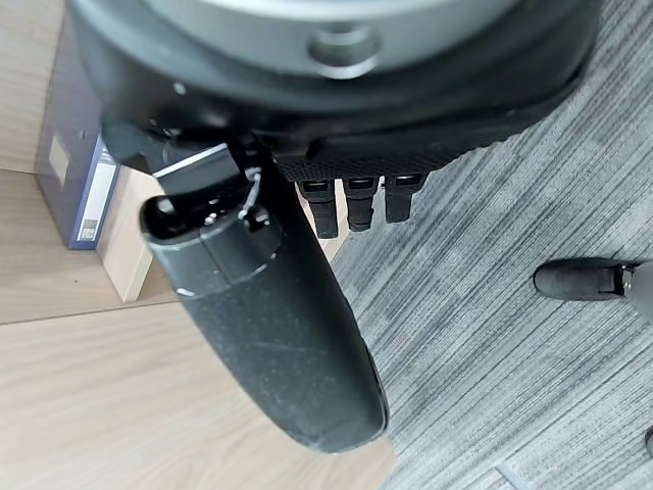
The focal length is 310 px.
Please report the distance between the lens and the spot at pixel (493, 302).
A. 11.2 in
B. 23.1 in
B
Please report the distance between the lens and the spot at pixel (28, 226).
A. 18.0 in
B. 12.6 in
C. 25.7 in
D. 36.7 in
A
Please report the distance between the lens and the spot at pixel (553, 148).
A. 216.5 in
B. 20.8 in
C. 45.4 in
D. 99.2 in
B
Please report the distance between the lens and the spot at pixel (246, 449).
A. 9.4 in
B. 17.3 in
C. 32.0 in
B
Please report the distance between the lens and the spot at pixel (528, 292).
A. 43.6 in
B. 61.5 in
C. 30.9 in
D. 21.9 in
D
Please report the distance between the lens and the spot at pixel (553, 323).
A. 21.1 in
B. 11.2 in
A
